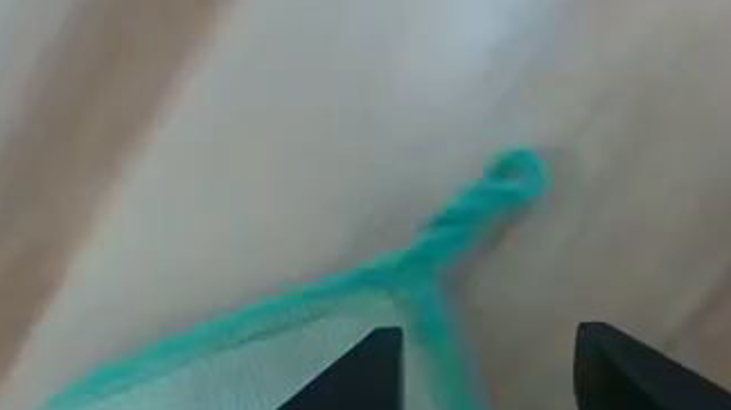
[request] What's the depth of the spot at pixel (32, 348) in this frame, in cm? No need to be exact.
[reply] around 17 centimetres
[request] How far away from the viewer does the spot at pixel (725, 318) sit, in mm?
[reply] around 120 millimetres
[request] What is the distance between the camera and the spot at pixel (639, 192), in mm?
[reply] around 122 millimetres
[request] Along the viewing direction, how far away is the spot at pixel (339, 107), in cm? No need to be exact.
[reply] around 14 centimetres
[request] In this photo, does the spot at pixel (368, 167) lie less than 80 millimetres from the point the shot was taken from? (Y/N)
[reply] N
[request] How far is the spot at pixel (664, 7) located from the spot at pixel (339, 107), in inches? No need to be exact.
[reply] around 2 inches
